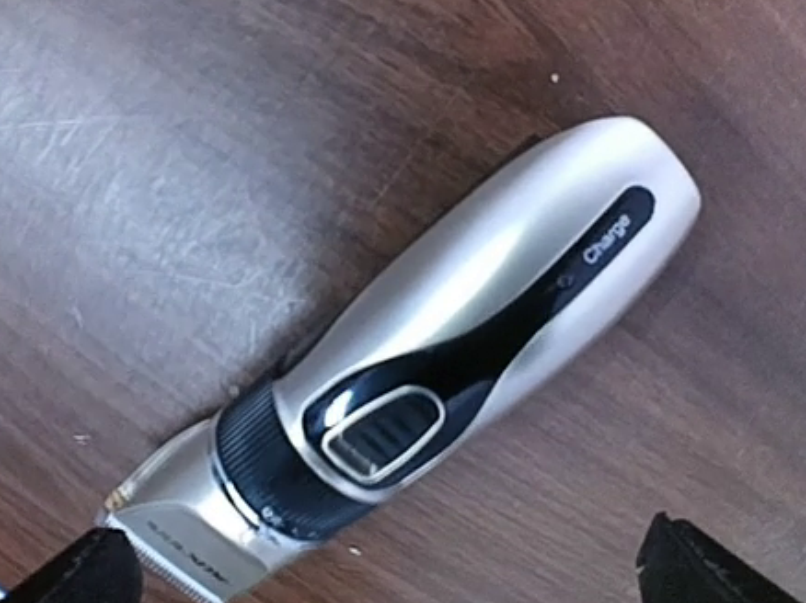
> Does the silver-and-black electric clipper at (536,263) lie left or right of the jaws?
Right, no doubt.
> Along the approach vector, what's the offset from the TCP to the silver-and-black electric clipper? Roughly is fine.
About 30 mm.
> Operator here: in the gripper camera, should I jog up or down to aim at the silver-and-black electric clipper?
Looks like up.
